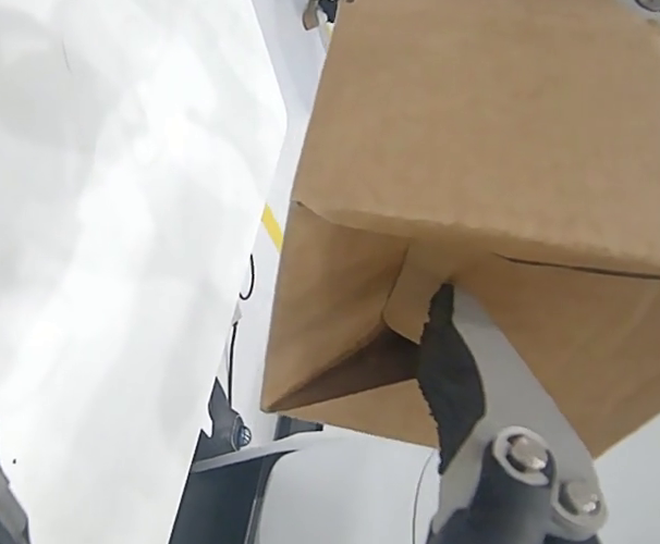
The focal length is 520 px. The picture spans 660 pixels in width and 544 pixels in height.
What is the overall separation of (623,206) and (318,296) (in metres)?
0.055

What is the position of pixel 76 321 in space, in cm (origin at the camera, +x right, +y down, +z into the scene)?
(-15.6, 3.1, 30.2)

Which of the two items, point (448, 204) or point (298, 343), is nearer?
point (448, 204)

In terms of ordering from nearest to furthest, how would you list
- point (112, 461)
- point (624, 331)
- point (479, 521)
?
1. point (479, 521)
2. point (624, 331)
3. point (112, 461)

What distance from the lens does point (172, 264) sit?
0.417 m

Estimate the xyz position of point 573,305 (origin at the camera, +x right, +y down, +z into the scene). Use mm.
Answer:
(43, 6, 103)

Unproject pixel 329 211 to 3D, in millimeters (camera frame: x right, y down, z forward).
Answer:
(0, -10, 91)

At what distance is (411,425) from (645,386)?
5.7 cm

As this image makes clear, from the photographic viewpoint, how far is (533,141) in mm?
105

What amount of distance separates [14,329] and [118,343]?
0.094 meters

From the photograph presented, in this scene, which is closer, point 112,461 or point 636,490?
point 112,461

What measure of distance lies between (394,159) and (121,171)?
0.998ft

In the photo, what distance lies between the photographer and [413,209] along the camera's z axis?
9.2 centimetres

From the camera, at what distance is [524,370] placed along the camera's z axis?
4.19 inches

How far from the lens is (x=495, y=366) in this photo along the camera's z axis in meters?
0.105

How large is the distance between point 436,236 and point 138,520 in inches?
14.01

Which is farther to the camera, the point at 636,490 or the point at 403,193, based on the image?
the point at 636,490

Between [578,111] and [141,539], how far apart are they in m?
0.379

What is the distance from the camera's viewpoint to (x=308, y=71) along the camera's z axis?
2806 mm

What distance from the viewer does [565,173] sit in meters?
0.101

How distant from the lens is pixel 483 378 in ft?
0.333

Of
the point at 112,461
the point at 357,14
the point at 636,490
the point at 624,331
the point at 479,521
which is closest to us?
the point at 479,521

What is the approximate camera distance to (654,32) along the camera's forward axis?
0.442 ft
